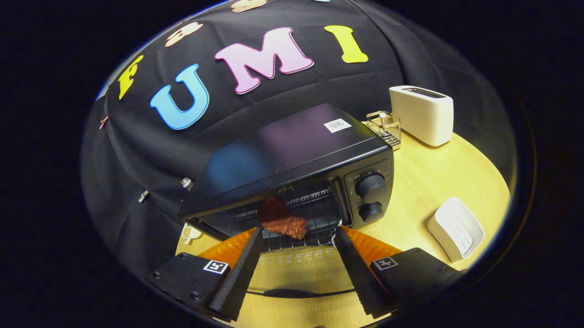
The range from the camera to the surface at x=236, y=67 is 43.1 cm.
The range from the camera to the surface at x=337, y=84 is 54.1 cm.
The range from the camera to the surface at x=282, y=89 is 53.4 cm.
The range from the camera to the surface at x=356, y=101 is 59.9 cm.
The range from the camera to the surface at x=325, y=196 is 29.7 cm.
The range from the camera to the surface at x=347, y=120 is 18.9 cm.
